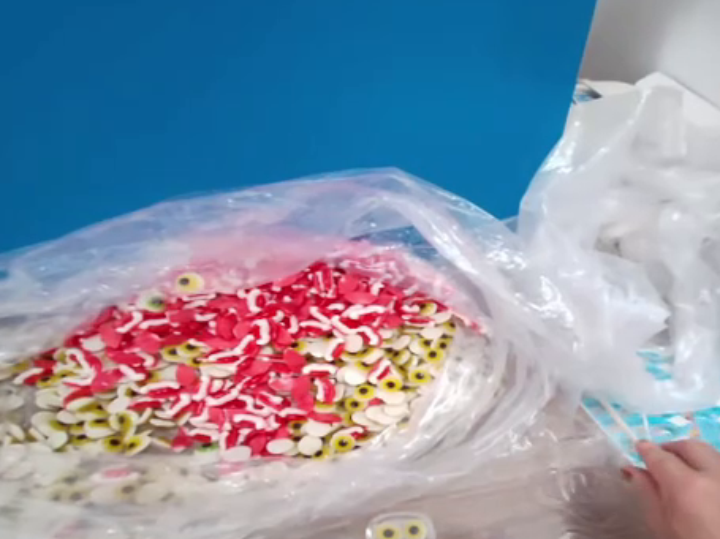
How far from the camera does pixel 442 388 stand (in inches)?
15.99

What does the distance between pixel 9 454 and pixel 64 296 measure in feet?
0.587

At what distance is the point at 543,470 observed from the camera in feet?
1.215

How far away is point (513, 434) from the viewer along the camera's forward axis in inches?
13.37

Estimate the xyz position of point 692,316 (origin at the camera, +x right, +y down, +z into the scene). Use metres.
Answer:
(0.342, 0.060, 0.451)

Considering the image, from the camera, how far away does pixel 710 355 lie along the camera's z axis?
41.7cm

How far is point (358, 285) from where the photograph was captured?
484mm

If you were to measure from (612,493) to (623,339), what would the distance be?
7.28 inches

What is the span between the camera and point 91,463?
43.5 centimetres

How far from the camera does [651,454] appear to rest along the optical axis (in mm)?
278

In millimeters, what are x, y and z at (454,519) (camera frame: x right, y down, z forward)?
(71, 266, 349)

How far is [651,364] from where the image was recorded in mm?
454

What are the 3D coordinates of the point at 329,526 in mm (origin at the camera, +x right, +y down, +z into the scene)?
(-26, 253, 341)

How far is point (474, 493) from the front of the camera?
36.7 centimetres
